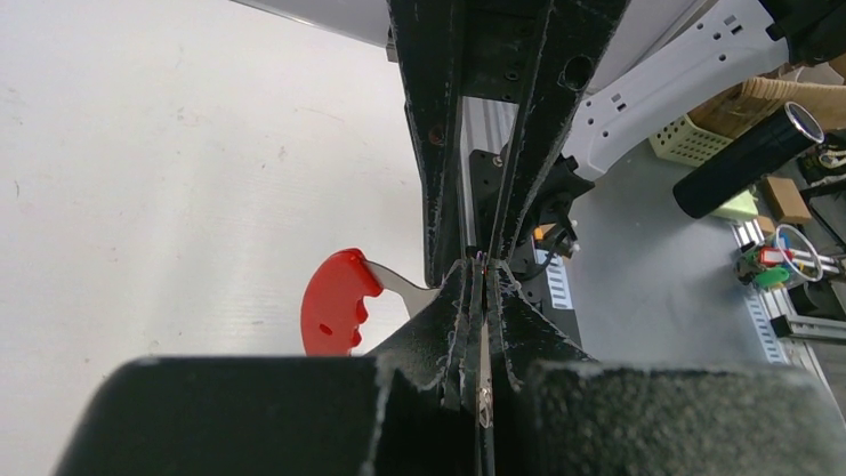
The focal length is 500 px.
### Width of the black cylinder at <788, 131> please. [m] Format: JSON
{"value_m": 0.063}

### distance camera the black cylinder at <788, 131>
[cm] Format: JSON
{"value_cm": 65.9}

